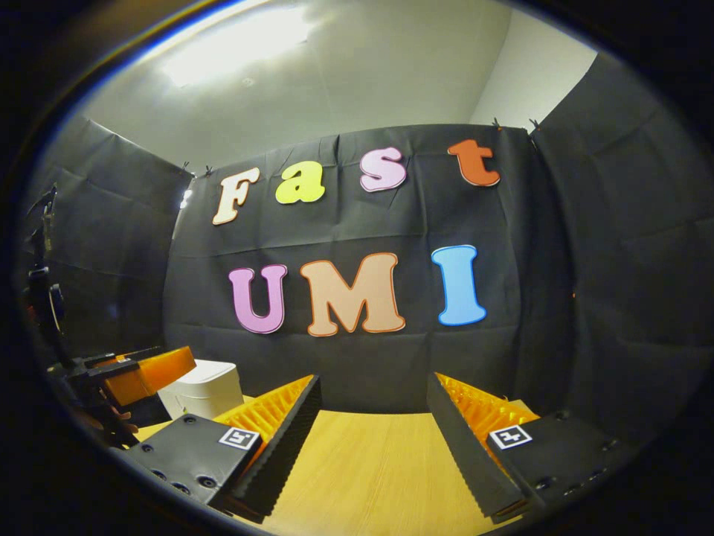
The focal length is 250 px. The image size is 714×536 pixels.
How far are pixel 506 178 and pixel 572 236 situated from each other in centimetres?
37.3

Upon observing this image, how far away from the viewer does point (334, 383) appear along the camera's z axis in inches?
29.80

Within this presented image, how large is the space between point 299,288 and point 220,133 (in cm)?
182.1

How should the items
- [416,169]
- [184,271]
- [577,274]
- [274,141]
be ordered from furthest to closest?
[274,141], [184,271], [416,169], [577,274]

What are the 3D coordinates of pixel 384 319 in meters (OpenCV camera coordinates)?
(0.088, 0.187, 0.769)

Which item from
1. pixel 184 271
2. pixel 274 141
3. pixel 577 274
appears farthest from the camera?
pixel 274 141

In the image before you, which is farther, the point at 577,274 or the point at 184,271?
the point at 184,271

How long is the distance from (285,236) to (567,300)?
111.1cm

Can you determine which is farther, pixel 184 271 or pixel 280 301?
pixel 184 271

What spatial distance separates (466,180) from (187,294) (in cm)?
136.7

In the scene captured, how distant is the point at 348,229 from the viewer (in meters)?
0.88

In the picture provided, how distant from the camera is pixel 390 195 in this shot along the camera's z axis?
2.924 feet

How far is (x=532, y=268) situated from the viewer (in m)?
0.70

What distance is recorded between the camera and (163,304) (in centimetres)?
101.2

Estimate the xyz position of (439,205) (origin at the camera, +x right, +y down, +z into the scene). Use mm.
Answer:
(296, -266, 832)

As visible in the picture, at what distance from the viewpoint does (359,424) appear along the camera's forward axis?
62.0 cm

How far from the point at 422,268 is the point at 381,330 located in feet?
0.87

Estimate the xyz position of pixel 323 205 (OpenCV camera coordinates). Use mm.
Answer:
(-132, -285, 940)

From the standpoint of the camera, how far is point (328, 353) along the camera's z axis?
2.577ft

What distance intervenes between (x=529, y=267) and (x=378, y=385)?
0.70 meters

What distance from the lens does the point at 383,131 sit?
40.04 inches

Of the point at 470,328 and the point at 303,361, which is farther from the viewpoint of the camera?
the point at 303,361

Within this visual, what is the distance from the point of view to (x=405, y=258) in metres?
0.81
